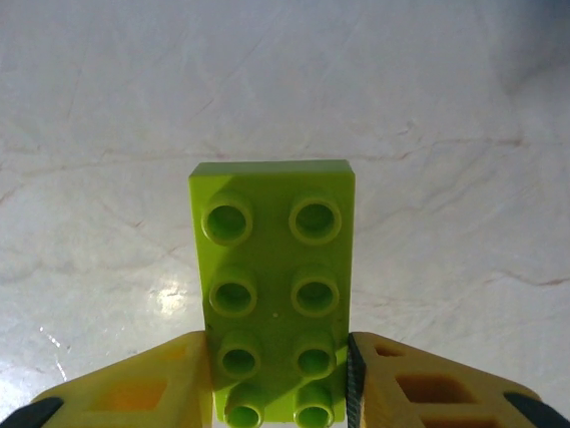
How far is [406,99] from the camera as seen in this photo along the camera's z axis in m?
0.123

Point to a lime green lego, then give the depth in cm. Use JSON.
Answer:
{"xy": [271, 284], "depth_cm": 7.8}

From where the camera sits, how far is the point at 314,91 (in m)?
0.123

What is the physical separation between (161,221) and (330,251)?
0.258 ft

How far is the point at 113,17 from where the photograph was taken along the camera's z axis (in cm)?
11.6

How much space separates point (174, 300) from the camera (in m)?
0.145

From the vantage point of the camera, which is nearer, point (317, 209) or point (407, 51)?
point (317, 209)

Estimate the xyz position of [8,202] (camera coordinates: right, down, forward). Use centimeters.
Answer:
(-9.6, -0.4, 13.4)

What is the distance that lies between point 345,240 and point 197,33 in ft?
0.270

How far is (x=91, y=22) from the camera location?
0.382ft

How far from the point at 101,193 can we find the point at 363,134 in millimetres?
90

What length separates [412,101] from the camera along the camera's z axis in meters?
0.124

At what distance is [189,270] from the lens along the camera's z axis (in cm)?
14.1

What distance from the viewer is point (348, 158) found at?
0.129m

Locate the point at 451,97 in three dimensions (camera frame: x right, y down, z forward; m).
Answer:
(0.052, -0.036, 0.123)

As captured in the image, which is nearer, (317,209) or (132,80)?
(317,209)

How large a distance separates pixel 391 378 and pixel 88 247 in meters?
0.114

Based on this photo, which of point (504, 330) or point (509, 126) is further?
point (504, 330)
